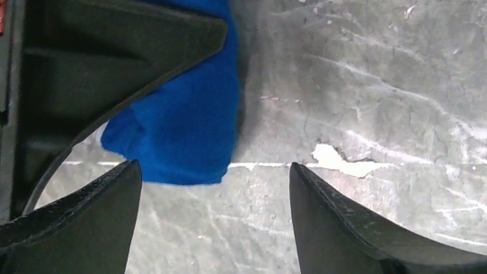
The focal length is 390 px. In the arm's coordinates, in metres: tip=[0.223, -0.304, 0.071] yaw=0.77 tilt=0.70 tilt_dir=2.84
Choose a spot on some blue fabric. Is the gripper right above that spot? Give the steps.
Blue fabric: pixel (173, 131)
Spot straight below the gripper: (262, 129)
Error right in the picture ≈ -0.030 m
Error up in the picture ≈ 0.007 m
Picture right, in the arm's axes = (cos(yaw), sin(yaw)) = (cos(0.77), sin(0.77)) = (0.718, 0.696)
Picture up, in the arm's axes = (-sin(yaw), cos(yaw)) = (-0.696, 0.718)
Move = error right × picture right + error up × picture up = -0.030 × (0.718, 0.696) + 0.007 × (-0.696, 0.718) = (-0.026, -0.016) m
Goal = tip + move = (0.223, -0.304) + (-0.026, -0.016) = (0.197, -0.320) m
Distance to move = √((-0.026)² + (-0.016)²) = 0.031 m
Lined up (within 0.02 m)? 0.031 ≥ 0.02, so no
